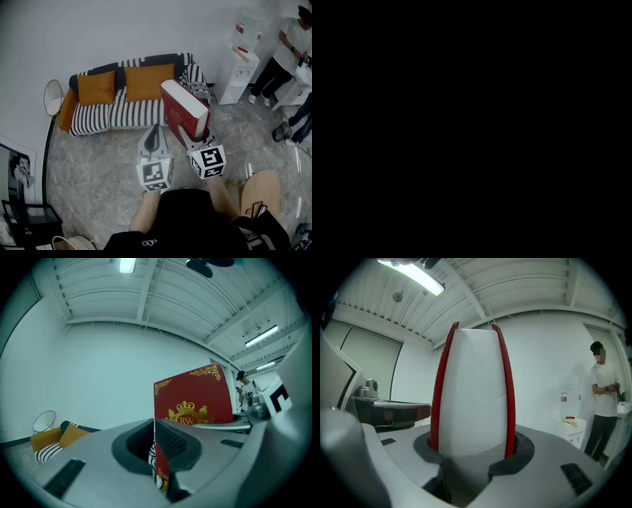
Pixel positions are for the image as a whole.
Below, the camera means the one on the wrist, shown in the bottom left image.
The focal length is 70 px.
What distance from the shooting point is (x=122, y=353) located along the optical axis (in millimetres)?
1140

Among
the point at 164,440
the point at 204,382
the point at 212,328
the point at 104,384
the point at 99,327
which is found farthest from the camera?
the point at 212,328

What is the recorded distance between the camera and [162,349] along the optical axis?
1.395 m

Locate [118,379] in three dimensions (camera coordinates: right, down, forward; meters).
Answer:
(-0.560, -0.054, 1.028)

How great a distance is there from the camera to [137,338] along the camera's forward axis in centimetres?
129.9

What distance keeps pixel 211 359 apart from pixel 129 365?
230.6 centimetres

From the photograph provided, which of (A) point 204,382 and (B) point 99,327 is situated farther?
(B) point 99,327

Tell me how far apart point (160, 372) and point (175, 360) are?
0.440 meters

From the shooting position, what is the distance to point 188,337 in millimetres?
1569

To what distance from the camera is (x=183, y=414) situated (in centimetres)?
12.5

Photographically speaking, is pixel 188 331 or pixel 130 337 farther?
pixel 188 331

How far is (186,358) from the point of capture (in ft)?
5.013

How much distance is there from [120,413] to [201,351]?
236.2 cm

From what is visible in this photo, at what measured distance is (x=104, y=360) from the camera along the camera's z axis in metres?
1.022

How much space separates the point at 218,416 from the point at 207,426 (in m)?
0.023

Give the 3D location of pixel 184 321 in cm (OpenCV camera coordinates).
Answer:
(66.5, -139.3, 131.9)

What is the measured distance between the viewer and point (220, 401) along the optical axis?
0.298 ft
